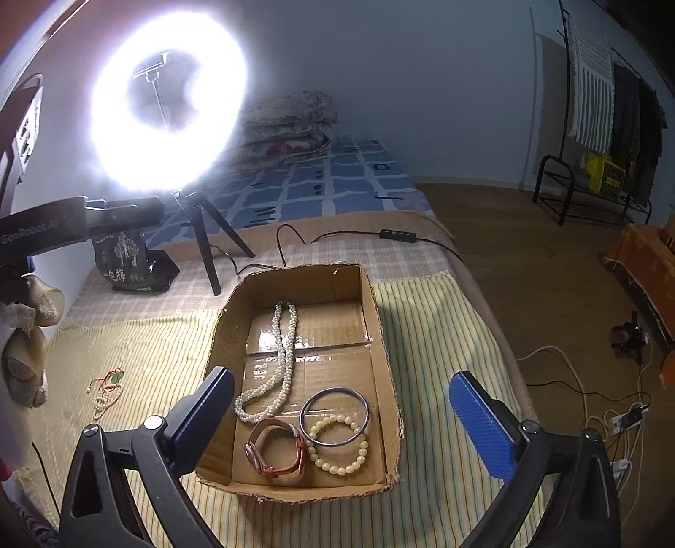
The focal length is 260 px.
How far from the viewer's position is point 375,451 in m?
0.215

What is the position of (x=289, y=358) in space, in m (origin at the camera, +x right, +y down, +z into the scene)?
(-0.059, 0.077, 0.296)

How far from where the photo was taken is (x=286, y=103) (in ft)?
2.728

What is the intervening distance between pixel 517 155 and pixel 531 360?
5.268ft

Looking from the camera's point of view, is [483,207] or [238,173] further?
[483,207]

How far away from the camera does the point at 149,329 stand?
1.195 feet

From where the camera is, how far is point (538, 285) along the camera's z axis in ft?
2.702

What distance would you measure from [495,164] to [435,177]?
49.9 cm

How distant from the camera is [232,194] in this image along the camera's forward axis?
2.727ft

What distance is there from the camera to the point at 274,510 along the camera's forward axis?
7.00 inches

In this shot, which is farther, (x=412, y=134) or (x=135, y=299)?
(x=412, y=134)

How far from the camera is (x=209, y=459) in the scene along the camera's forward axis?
7.19 inches

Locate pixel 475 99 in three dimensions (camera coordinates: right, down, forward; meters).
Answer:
(0.878, -1.249, 1.149)

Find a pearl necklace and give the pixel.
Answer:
(288, 369)

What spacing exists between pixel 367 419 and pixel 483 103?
6.178ft

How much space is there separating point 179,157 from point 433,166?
1635mm

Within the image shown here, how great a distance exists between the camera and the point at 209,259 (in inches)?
16.16

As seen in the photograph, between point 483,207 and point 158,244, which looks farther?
point 483,207

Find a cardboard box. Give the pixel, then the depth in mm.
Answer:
[376, 337], 265 mm
